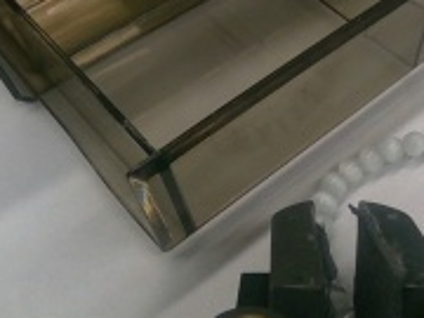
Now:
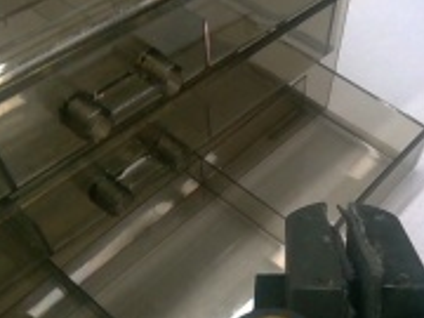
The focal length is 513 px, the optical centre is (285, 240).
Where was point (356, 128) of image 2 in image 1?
out of view
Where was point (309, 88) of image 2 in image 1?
out of view
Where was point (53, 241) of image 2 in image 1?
out of view
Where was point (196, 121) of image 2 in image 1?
out of view
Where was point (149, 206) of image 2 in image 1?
out of view
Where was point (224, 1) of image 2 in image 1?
out of view
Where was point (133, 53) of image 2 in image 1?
out of view
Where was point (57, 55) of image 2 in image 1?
out of view
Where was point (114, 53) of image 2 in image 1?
out of view
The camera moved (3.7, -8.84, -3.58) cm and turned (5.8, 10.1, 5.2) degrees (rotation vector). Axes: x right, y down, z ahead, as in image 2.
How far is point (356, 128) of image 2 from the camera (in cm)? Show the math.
Match in image 1: out of view, so can't triangulate
Depth by eye ≈ 25.6 cm
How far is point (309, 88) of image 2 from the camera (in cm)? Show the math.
Match in image 1: out of view, so can't triangulate
Depth by eye ≈ 24.2 cm
